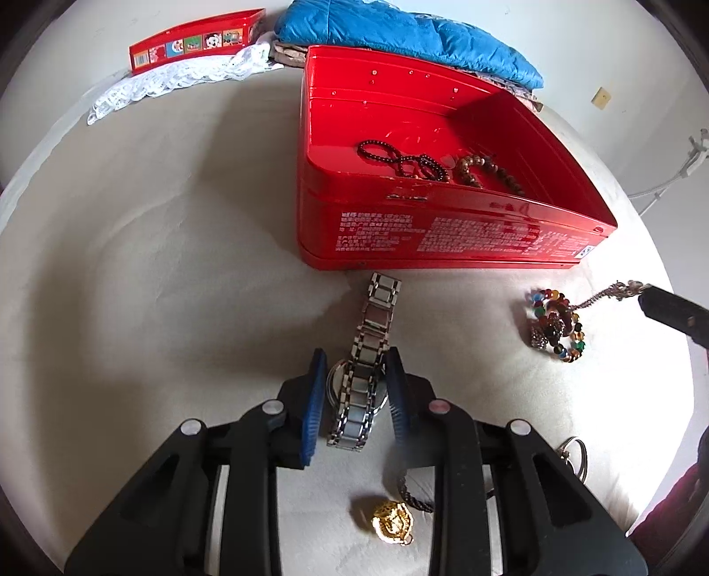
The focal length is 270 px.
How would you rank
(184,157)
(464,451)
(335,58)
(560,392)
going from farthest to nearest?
(335,58), (184,157), (560,392), (464,451)

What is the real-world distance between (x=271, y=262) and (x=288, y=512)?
0.431 ft

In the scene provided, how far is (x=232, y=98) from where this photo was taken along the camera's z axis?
22.9 centimetres

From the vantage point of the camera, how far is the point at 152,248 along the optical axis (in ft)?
0.446

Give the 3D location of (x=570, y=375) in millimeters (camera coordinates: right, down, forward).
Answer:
(159, 62, 149)

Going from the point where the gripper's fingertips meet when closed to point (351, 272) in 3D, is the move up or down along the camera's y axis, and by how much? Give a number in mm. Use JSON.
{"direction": "up", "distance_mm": 46}

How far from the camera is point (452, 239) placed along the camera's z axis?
137 mm

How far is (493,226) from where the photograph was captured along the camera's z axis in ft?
0.423

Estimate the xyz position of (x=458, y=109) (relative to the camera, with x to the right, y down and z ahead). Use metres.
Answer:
(0.129, -0.229, 0.269)

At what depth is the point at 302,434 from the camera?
0.071 metres

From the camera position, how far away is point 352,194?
0.333 ft

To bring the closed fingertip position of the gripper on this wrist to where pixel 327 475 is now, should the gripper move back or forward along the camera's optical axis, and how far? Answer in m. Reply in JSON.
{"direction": "back", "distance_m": 0.026}

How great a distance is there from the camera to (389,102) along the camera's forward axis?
0.847ft

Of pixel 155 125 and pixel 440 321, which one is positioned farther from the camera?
pixel 155 125

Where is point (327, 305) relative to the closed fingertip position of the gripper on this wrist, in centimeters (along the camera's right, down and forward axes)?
(-1.5, -2.8, 1.1)

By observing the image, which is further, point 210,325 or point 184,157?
point 184,157

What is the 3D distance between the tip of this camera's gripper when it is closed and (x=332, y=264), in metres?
0.053

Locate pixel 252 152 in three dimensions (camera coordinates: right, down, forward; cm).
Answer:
(-8.3, -11.1, 18.6)

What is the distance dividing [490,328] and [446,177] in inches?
5.26

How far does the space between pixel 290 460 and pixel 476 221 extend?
12.9cm

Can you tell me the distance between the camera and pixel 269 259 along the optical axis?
0.147m

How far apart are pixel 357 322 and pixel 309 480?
3.28 inches

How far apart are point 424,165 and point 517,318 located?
14.5cm

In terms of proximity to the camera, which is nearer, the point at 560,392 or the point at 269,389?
the point at 269,389

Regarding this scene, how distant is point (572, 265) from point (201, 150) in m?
0.342

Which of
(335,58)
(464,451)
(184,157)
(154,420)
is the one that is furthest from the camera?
(335,58)

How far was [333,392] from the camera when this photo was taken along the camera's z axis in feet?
0.391
